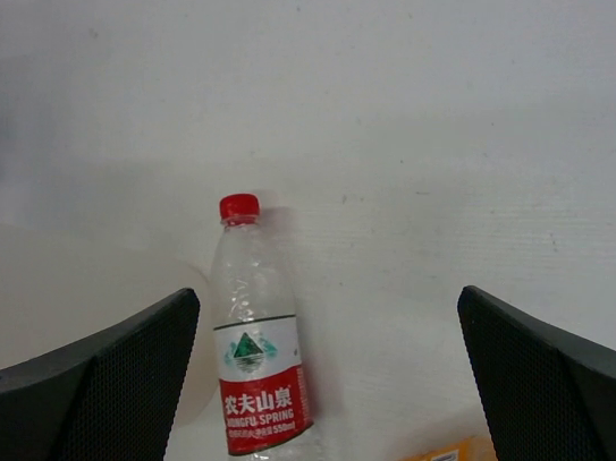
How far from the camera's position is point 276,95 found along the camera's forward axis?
399 mm

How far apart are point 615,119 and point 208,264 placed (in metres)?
0.334

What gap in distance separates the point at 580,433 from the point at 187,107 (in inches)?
17.12

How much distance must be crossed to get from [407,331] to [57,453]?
272mm

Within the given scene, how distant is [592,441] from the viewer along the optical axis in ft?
0.229

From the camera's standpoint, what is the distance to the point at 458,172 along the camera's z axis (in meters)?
0.319

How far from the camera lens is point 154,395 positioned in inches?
4.51

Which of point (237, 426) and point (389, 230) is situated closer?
point (237, 426)

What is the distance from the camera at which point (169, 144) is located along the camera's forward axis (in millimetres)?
448

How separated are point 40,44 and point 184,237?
13.82 inches

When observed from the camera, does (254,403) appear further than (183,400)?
No

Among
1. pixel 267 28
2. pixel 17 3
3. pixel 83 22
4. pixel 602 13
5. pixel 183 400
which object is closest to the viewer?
pixel 602 13

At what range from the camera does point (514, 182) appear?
30.1 centimetres

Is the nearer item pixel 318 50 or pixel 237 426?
pixel 237 426

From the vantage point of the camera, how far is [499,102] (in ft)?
1.024

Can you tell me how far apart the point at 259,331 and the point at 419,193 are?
154 mm

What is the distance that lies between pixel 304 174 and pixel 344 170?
1.40 inches

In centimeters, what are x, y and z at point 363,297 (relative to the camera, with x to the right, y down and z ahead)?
(4.3, 5.1, 33.8)

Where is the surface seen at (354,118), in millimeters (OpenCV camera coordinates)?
(38, -91, 362)

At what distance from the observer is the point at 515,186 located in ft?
0.985

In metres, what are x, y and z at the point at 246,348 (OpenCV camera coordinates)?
(-0.042, 0.081, 0.309)

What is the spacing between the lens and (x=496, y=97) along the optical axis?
12.36 inches

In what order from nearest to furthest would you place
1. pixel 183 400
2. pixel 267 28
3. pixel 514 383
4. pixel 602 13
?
pixel 514 383
pixel 602 13
pixel 183 400
pixel 267 28
